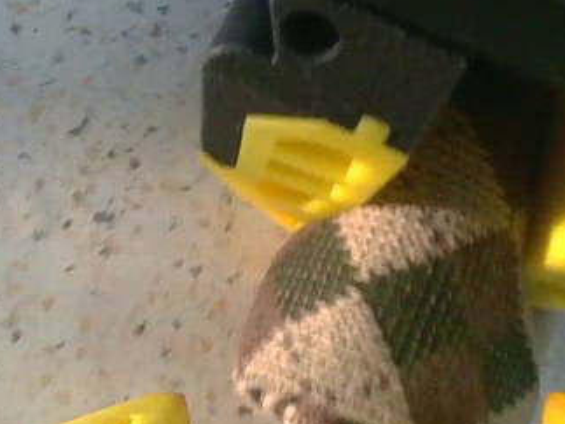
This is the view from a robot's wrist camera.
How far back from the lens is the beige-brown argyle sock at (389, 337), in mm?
~95 mm
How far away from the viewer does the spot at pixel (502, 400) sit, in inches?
~4 in
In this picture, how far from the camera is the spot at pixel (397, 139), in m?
~0.07 m
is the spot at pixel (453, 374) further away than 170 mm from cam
no
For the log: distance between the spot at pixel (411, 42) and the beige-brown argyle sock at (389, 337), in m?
~0.05 m
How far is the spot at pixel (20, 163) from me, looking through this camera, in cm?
~14 cm
